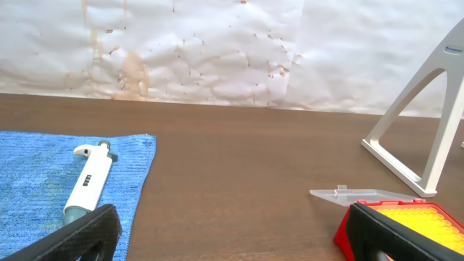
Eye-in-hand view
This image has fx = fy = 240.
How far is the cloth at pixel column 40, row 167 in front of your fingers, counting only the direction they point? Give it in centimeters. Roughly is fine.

19

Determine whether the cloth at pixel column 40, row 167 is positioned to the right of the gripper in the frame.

No

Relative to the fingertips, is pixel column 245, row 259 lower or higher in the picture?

Lower

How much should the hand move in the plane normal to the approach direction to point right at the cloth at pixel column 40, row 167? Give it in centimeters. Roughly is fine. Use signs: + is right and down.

(-29, 13)

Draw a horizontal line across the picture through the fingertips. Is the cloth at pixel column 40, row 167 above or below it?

Above

